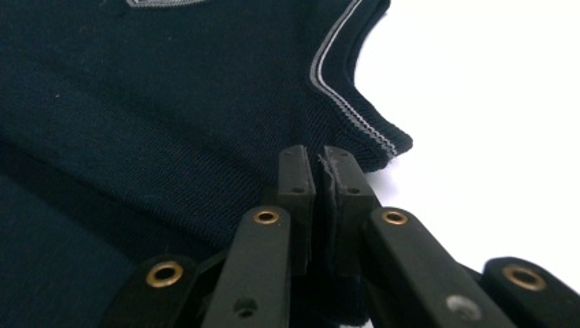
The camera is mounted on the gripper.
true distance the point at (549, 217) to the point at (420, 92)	10.2 cm
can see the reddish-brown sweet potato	0
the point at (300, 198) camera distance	7.8 cm
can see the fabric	1
